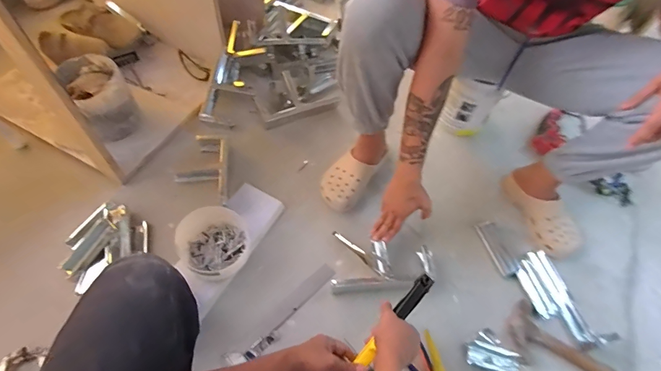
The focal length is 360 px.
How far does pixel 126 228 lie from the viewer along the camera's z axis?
83.6cm

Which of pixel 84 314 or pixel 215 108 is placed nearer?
pixel 84 314

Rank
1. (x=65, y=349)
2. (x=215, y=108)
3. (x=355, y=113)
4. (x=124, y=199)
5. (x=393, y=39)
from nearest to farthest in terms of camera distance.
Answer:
(x=65, y=349), (x=393, y=39), (x=355, y=113), (x=124, y=199), (x=215, y=108)

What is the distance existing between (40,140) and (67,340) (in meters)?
0.766

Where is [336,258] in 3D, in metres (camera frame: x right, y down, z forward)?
(0.014, 0.174, 0.873)

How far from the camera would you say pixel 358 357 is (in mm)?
626

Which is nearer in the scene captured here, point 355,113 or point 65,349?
point 65,349

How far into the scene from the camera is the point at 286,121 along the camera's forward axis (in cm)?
107.3

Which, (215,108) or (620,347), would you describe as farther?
(215,108)

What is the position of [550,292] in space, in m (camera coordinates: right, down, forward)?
(0.514, 0.251, 0.852)

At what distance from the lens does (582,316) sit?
0.829 m

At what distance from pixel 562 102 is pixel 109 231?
103.0cm

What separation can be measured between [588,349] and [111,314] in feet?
2.927

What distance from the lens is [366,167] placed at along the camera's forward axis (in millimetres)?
930

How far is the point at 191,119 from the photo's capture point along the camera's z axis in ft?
3.359

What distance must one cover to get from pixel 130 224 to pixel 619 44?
3.682 feet

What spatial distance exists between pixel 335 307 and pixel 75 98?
761 mm

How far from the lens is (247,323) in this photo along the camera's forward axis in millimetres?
755

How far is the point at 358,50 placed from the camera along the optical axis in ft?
2.176

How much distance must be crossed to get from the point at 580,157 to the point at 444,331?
1.583 feet

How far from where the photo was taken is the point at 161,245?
870 mm

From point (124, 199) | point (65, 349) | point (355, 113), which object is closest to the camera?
point (65, 349)

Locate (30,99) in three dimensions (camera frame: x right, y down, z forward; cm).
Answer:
(-81.7, -23.5, 99.2)
